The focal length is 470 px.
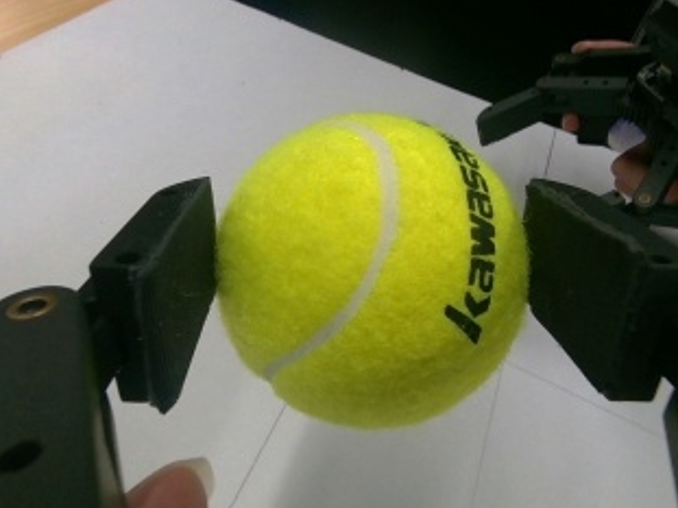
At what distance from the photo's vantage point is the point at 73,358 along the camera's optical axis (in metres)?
0.058

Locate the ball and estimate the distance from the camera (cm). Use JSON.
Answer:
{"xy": [371, 267], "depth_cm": 6.8}

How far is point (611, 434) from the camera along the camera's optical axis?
0.239 m

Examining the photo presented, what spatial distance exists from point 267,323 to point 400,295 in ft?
0.073

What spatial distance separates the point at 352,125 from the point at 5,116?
31.1cm

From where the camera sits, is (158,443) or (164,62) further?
(164,62)

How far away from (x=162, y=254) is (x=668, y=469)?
10.64 inches

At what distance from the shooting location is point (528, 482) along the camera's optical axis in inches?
8.50

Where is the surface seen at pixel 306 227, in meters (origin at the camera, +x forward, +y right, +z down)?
(0.071, -0.005, -0.004)

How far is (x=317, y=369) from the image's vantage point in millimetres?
73

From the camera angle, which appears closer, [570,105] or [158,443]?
[158,443]

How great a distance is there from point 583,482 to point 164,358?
0.223 metres

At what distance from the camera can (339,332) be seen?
0.070 m

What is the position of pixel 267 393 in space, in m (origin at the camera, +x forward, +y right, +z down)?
(0.218, -0.033, 0.064)

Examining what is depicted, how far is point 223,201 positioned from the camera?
0.287 meters

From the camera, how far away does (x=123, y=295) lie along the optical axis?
0.226 ft

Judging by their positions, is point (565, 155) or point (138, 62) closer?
point (138, 62)

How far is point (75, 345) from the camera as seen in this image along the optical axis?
6.0 centimetres
